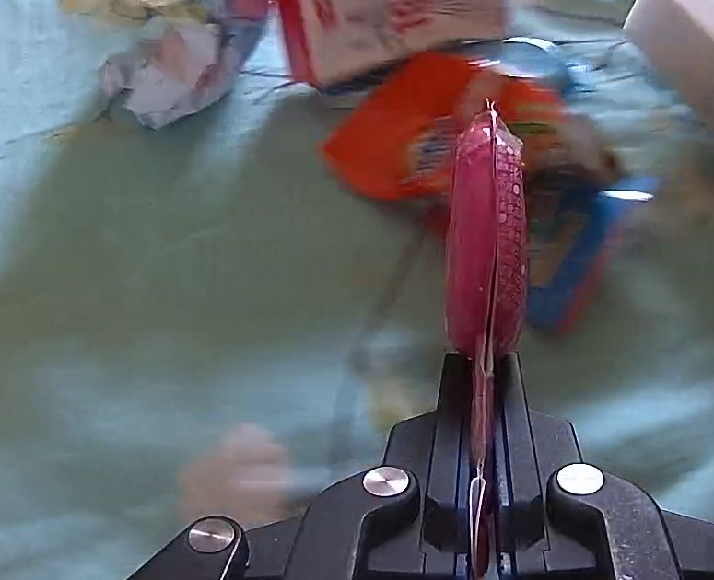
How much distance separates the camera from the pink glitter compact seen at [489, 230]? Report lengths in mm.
98 millimeters
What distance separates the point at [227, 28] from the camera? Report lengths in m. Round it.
0.17 meters
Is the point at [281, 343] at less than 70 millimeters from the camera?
no
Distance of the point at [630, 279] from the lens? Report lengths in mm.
157 millimeters
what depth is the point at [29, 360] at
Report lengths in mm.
144 millimeters
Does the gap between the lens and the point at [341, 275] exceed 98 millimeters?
yes
